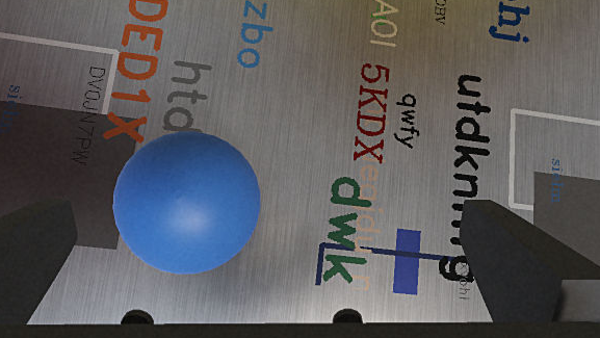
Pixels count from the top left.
What is the depth value of pixel (234, 58), in cm? Just the number.
Answer:
26.1
Depth estimate for pixel (99, 0), please. Use cm. Just the number.
Answer:
25.9
Compare the depth of the ball at (186, 202) and pixel (281, 151); which is closer to the camera?
Answer:
ball at (186, 202)
How much more remote from the camera is pixel (396, 59) than pixel (209, 216), in cm? Just the number.
Answer:
8.8
Depth of pixel (514, 209) from the viewer, in cm? Just the number.
Answer:
26.4
What's the depth of pixel (433, 293) in this frame, in cm? Just the number.
Answer:
25.1
